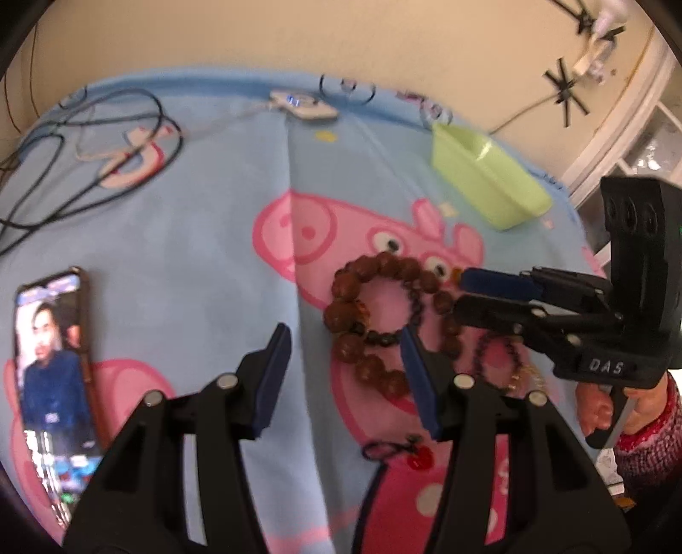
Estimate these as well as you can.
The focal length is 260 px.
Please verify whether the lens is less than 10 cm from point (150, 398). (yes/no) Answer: Yes
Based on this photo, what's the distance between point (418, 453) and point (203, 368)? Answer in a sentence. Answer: As the crow flies, point (418, 453) to point (203, 368) is 12.9 cm.
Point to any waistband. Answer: I can't spot any waistband.
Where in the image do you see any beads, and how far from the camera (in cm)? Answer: (339, 309), 14.4 cm
